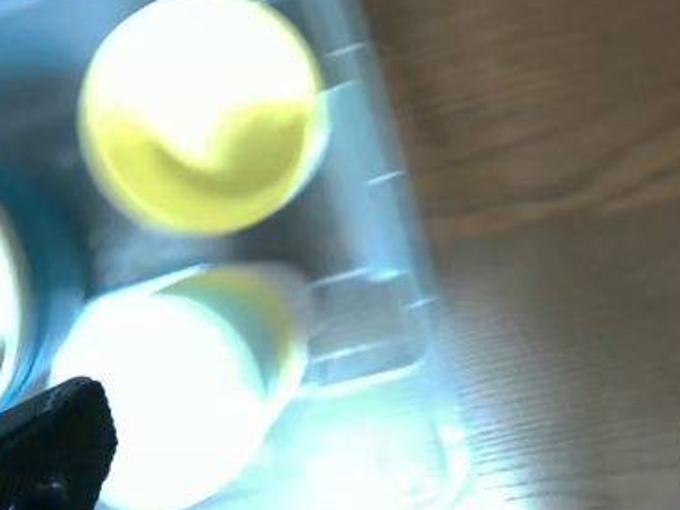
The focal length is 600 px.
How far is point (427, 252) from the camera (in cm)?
36.5
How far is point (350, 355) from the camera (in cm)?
37.3
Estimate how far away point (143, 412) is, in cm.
22.0
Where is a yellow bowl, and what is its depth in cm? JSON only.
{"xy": [204, 124], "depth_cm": 34.1}
